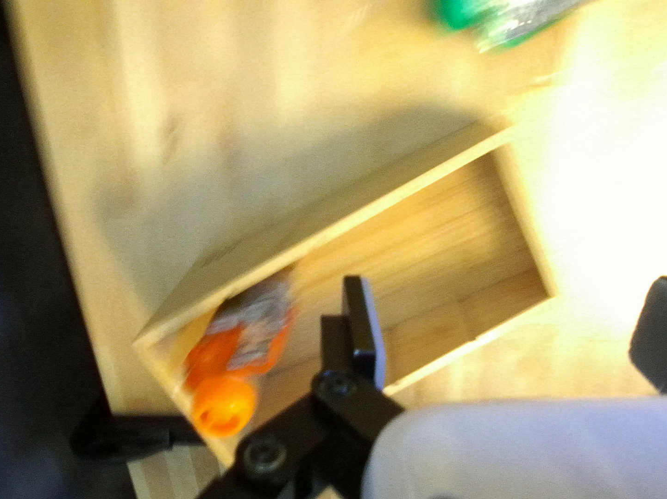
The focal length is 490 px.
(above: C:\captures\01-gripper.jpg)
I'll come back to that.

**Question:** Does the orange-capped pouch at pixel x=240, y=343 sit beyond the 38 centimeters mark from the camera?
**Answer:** no

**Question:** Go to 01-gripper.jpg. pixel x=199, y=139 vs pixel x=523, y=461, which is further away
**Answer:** pixel x=199, y=139

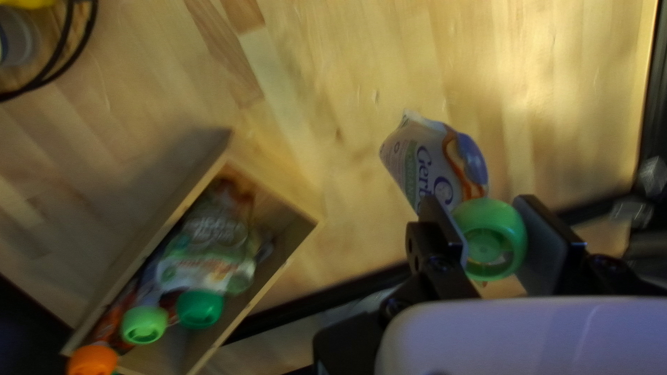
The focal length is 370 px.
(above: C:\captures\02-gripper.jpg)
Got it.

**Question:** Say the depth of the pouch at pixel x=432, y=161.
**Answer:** 19.3 centimeters

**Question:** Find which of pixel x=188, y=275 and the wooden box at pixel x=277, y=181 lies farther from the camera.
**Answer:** the wooden box at pixel x=277, y=181

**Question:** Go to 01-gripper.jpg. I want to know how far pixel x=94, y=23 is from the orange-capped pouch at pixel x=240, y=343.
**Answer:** 25.3 centimeters

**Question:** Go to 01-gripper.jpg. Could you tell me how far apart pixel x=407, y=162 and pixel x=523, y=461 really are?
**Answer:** 28.7 centimeters

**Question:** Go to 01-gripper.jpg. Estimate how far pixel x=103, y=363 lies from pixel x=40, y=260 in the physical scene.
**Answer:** 20.8 centimeters

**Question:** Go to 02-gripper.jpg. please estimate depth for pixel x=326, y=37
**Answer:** 33.1 centimeters

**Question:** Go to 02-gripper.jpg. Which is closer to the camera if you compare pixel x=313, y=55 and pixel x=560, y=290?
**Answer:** pixel x=560, y=290

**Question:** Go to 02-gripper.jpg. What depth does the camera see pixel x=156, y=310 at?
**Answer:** 28.4 centimeters

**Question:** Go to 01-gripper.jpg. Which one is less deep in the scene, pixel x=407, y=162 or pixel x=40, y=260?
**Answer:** pixel x=407, y=162

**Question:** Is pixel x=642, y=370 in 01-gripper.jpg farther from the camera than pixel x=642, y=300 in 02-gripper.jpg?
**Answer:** yes

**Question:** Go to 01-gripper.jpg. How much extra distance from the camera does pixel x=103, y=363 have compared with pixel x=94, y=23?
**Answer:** 11.3 centimeters

